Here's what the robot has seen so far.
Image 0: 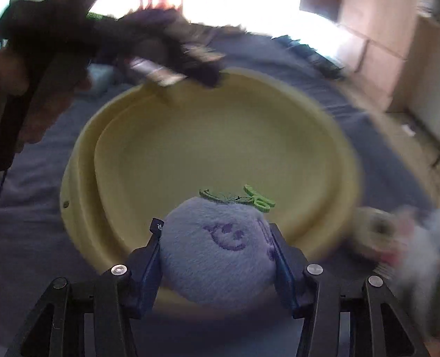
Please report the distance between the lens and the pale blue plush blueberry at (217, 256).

Somewhere near 9.0 centimeters.

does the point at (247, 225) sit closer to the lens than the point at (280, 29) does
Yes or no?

Yes

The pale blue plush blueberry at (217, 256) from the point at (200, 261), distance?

My estimate is 0.8 centimeters.

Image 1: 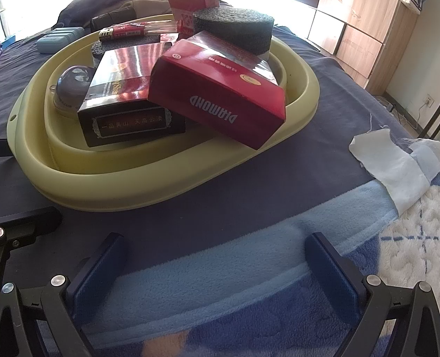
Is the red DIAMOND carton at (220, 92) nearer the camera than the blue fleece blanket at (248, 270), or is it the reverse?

The red DIAMOND carton, I think.

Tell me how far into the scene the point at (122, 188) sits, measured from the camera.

The point at (122, 188) sits about 8.9 centimeters away.

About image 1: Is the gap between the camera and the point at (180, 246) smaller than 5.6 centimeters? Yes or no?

No

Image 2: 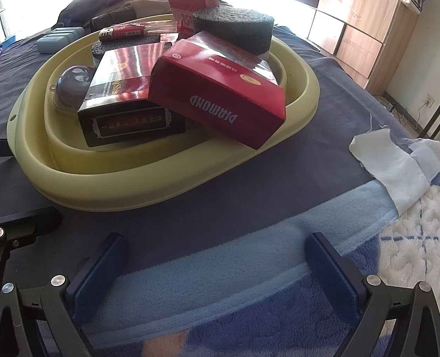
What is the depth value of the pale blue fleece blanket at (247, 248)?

12.4 centimeters, roughly.

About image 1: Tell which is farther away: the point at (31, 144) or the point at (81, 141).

The point at (81, 141) is more distant.

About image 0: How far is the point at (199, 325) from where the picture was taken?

Its depth is about 18.2 centimeters.

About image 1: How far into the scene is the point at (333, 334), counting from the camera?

Looks like 8.9 centimeters.

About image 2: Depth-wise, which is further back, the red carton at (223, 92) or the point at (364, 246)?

The point at (364, 246) is farther.

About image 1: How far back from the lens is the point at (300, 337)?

About 9.1 centimeters from the camera.

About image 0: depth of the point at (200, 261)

Maybe 8.9 centimeters.

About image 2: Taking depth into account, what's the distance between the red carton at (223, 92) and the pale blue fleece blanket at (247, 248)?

My estimate is 8.8 centimeters.

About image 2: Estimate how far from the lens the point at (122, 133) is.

That's 11.5 centimeters.

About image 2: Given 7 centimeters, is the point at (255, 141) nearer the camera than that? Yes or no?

No

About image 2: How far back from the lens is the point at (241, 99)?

The point at (241, 99) sits about 8.2 centimeters away.

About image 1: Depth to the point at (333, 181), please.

The depth is 16.2 centimeters.

